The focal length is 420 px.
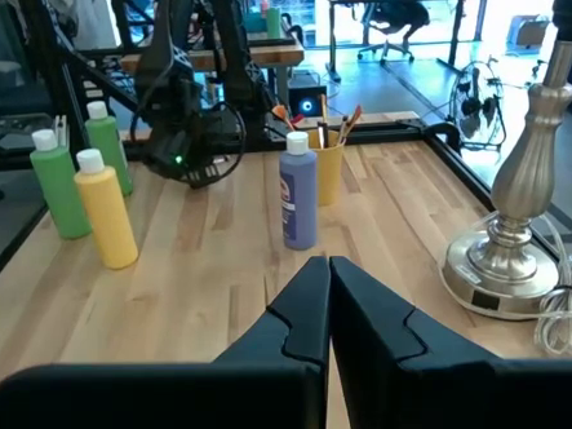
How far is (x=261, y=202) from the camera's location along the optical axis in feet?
2.336

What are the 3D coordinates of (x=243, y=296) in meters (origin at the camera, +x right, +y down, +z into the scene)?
(-0.052, 0.100, 0.520)

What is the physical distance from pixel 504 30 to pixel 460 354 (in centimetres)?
498.0

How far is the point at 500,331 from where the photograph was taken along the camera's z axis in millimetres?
451

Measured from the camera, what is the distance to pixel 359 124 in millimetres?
947

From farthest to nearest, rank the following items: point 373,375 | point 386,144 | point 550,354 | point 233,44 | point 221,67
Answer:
point 386,144
point 221,67
point 233,44
point 550,354
point 373,375

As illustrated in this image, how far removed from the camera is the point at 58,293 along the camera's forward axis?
21.24 inches

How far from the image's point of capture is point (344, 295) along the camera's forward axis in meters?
0.086

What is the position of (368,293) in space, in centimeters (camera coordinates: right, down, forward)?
(1.6, 1.5, 8.2)

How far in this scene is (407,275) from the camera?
0.537 metres

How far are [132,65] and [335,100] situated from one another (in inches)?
86.24

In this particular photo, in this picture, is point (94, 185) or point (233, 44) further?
point (233, 44)

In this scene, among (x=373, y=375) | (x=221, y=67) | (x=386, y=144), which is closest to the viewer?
(x=373, y=375)

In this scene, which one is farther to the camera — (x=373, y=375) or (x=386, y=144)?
(x=386, y=144)

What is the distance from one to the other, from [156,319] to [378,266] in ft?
0.935

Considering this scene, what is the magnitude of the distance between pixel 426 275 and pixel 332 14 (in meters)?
4.014

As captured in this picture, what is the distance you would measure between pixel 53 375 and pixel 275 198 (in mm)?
684

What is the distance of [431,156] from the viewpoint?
82.8 cm

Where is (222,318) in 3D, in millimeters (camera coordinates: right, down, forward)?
(-73, 120, 490)

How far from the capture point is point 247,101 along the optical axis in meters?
0.800

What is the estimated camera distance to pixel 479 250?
1.627ft

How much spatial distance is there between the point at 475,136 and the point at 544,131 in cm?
238.7

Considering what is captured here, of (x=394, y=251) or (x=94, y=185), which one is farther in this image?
(x=394, y=251)
